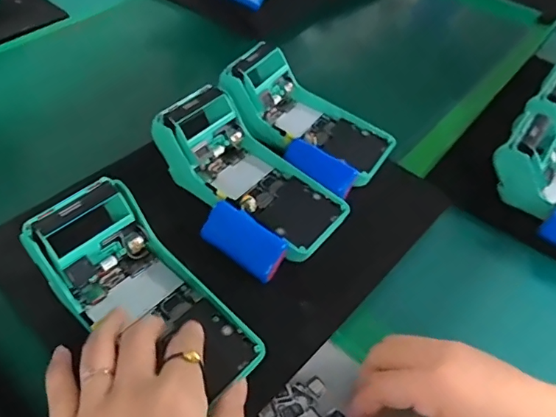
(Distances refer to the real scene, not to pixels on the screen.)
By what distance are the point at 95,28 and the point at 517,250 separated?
23.42 inches

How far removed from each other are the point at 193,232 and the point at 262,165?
0.334ft

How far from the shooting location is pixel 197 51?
2.277 ft

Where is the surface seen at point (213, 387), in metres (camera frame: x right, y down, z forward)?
(-0.040, 0.111, 0.295)

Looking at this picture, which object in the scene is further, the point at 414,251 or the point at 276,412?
the point at 414,251

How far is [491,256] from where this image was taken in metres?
0.472

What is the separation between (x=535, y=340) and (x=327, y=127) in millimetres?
278

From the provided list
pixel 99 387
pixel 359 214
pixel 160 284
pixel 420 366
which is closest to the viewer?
pixel 99 387

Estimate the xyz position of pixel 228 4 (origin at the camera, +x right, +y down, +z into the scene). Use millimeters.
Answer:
(-68, -279, 653)

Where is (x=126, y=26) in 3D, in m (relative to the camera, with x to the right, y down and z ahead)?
(-0.216, -0.258, 0.669)

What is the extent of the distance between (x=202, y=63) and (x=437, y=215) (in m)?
0.415

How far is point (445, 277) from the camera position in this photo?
490 mm

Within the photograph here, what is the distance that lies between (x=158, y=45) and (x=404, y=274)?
0.473m

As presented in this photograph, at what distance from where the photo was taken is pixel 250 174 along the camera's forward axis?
1.426ft

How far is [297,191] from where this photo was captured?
423 mm

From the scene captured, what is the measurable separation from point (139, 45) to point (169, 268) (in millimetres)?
456

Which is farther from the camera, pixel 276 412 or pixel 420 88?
pixel 420 88

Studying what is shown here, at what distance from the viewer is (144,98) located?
29.17 inches

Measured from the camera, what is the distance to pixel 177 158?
1.310 feet

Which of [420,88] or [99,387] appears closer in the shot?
[99,387]

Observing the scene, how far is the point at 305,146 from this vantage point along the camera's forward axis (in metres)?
0.439

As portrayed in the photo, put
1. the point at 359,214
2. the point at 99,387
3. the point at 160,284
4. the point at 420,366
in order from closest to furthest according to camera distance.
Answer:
the point at 99,387 < the point at 420,366 < the point at 160,284 < the point at 359,214

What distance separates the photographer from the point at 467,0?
0.787 m
